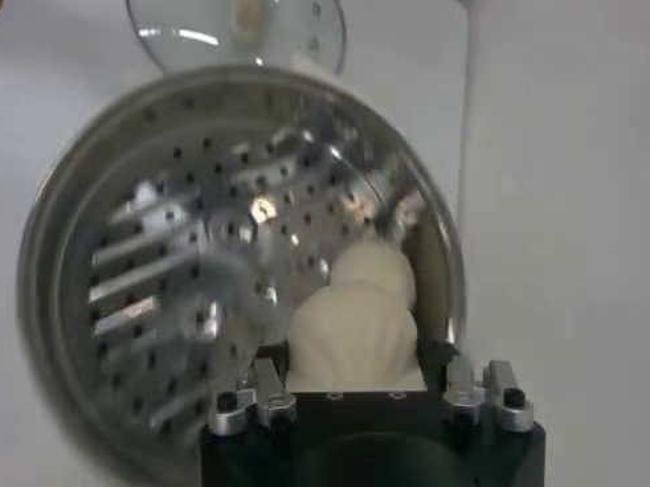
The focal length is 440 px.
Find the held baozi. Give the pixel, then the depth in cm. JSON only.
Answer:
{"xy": [355, 338], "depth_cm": 23.3}

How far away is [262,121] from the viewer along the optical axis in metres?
0.383

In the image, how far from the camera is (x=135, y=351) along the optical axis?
31.4cm

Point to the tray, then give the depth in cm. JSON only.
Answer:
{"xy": [187, 291], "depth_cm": 33.8}

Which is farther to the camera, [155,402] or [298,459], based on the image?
[155,402]

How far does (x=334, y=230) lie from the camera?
0.399 meters

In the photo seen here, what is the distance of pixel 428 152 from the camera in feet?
2.061

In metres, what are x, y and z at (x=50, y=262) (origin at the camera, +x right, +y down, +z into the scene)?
(-0.177, 0.013, 0.285)

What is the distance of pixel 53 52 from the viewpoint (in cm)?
47.8

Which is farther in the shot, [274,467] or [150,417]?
[150,417]

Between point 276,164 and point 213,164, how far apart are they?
0.055 meters

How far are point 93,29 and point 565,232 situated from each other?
1.894 feet

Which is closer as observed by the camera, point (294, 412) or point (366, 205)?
point (294, 412)

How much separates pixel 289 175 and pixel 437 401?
27.6cm

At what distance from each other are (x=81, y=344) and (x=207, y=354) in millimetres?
85

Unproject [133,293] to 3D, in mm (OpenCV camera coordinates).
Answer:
(-141, 37, 322)

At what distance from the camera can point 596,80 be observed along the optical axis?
1.601ft

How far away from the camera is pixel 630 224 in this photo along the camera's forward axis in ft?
1.354

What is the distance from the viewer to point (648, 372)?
0.365 m
